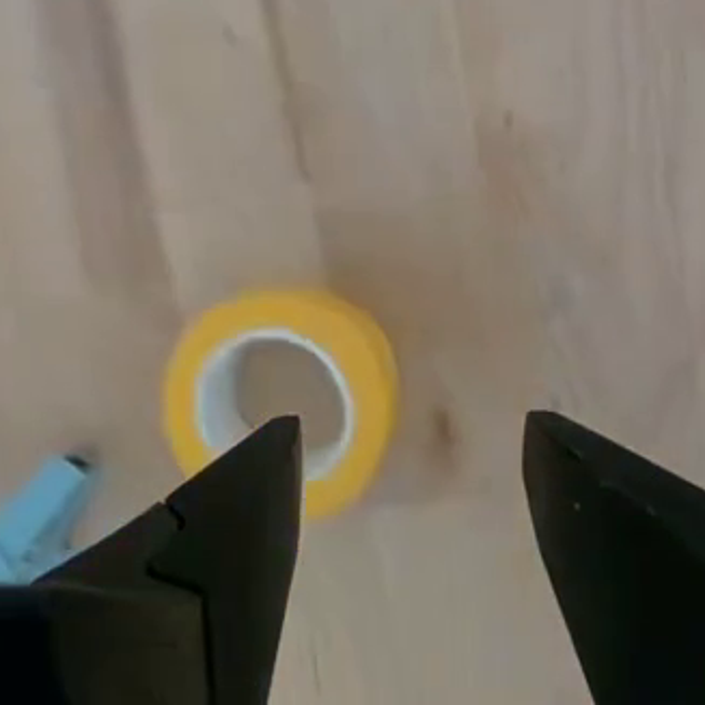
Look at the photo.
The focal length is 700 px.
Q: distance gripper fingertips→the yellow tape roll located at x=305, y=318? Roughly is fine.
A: About 0.07 meters
